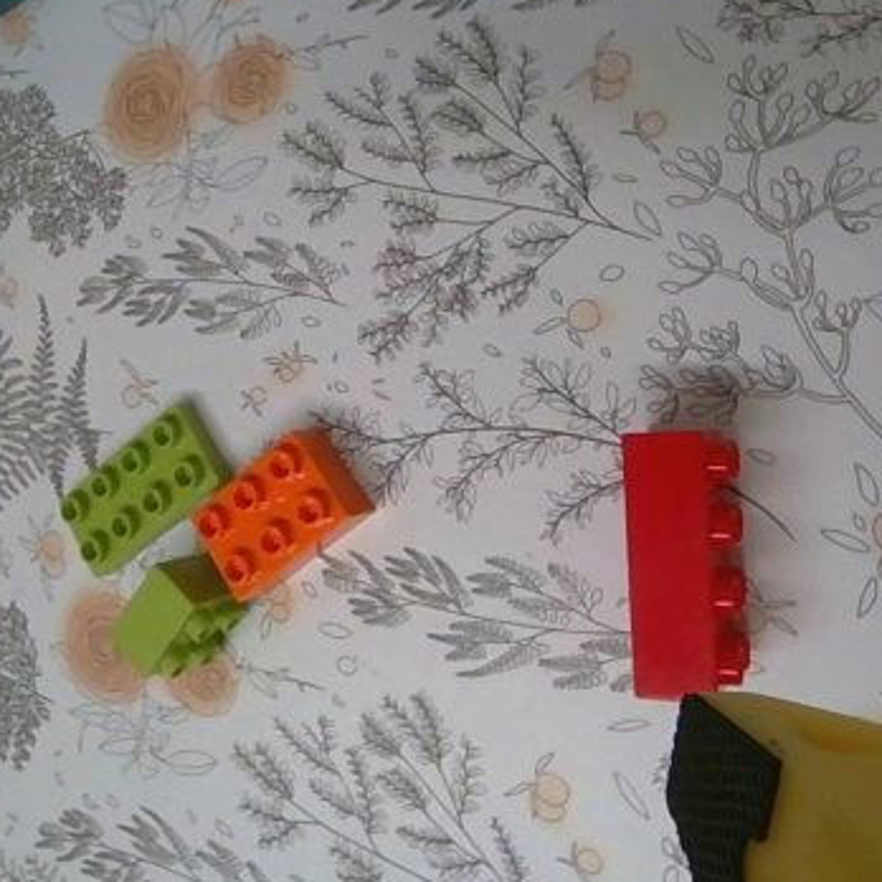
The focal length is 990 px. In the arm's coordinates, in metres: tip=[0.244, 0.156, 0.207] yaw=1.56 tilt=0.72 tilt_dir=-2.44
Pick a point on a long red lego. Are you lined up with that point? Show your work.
Long red lego: pixel (680, 561)
Where the gripper would land if lowered straight down: (651, 562)
Gap right in the image ≈ 0.006 m
Gap up in the image ≈ 0.000 m
Image right, in the arm's axes = (cos(yaw), sin(yaw)) = (cos(1.56), sin(1.56)) = (0.011, 1.000)
Image up, in the arm's axes = (-sin(yaw), cos(yaw)) = (-1.000, 0.011)
Move = gap right × image right + gap up × image up = 0.006 × (0.011, 1.000) + 0.000 × (-1.000, 0.011) = (0.000, 0.006) m
Goal = tip + move = (0.244, 0.156) + (0.000, 0.006) = (0.244, 0.162) m
Distance to move = √(0.000² + 0.006²) = 0.006 m
Lined up (within 0.02 m)? 0.006 < 0.02, so yes
